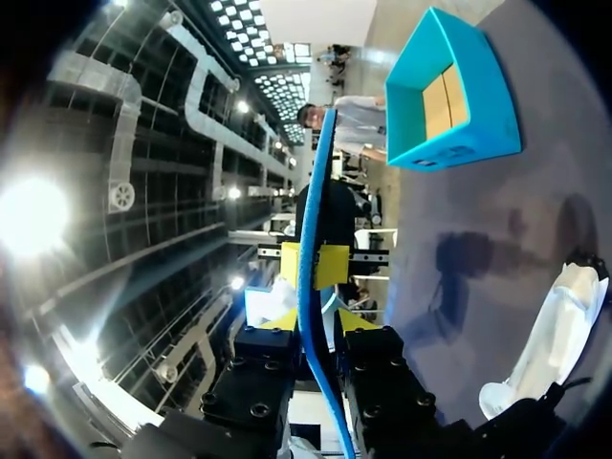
**Tell me if the insole located at x=311, y=240 is farther away than the spot at pixel x=378, y=70.
[a] No [b] Yes**
[a] No

**Is the distance from the camera to the spot at pixel x=173, y=172 greater than the distance to the spot at pixel x=342, y=239?
[a] No [b] Yes**
[b] Yes

**Is the spot at pixel x=209, y=227 more distant from the camera than 770 cm?
[a] No [b] Yes**
[a] No

**Tell which is farther away: the spot at pixel x=346, y=63 or the spot at pixel x=214, y=84.
[a] the spot at pixel x=346, y=63 [b] the spot at pixel x=214, y=84**
[a] the spot at pixel x=346, y=63

**distance camera the spot at pixel x=248, y=195
[a] 665 cm [b] 451 cm**
[a] 665 cm

